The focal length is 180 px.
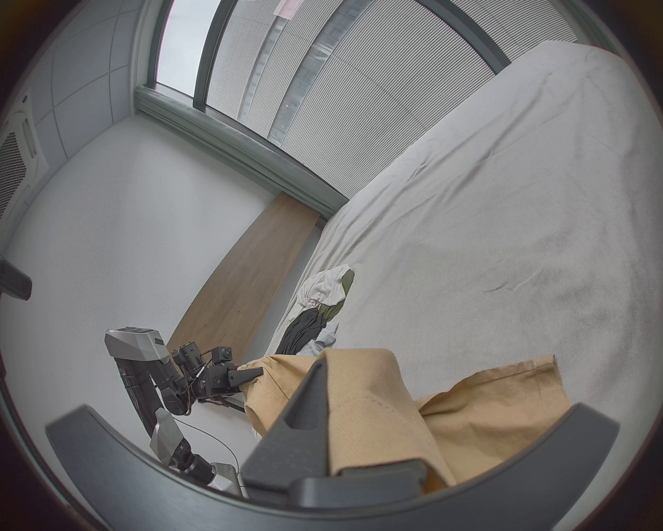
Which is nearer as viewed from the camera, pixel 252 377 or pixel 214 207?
pixel 252 377

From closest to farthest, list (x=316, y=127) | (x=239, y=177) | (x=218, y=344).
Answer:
(x=218, y=344) < (x=316, y=127) < (x=239, y=177)

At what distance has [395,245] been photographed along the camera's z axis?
1.469 feet

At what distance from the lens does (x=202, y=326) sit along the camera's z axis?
2.632 feet

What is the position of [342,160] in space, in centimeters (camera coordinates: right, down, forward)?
(8.1, -75.1, 116.2)

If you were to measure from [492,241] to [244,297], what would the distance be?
42.77 inches

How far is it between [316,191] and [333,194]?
130 mm

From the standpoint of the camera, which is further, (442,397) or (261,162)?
(261,162)

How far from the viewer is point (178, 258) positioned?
2.944 feet

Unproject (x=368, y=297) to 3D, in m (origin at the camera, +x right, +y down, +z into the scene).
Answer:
(0.091, 0.077, 0.429)

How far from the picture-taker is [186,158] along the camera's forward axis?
111.7 cm

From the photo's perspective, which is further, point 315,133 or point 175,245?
point 315,133

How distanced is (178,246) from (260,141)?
979mm

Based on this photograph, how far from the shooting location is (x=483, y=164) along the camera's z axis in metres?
0.287

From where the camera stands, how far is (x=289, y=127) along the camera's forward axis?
1077 mm

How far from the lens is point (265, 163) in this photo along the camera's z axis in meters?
1.169

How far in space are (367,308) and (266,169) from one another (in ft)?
4.262

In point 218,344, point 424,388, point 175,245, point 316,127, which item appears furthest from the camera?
point 316,127

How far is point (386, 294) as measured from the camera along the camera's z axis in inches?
14.80

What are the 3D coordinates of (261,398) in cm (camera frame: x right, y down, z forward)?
(-9.4, 17.7, 19.8)

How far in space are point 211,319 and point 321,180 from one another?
1205 millimetres

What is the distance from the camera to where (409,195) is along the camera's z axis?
20.52 inches

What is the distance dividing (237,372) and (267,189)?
149.2cm
